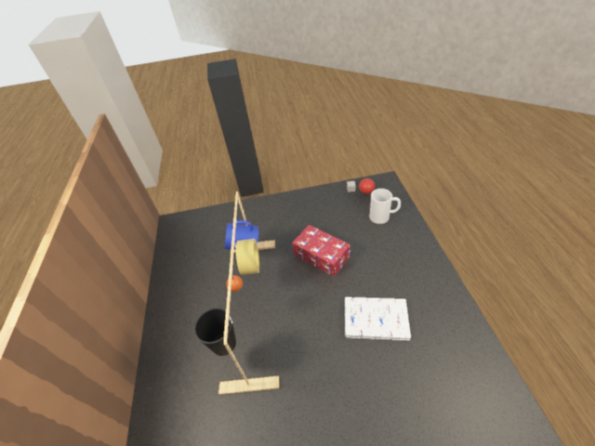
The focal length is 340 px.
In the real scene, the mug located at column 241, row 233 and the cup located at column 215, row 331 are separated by 11.8 in, point to point.
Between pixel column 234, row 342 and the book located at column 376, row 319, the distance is 16.4 in.
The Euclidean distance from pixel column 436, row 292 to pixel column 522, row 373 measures 39.1 in.
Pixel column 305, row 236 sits 46.6 in from the camera.
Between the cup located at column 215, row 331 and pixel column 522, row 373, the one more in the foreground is the cup located at column 215, row 331.
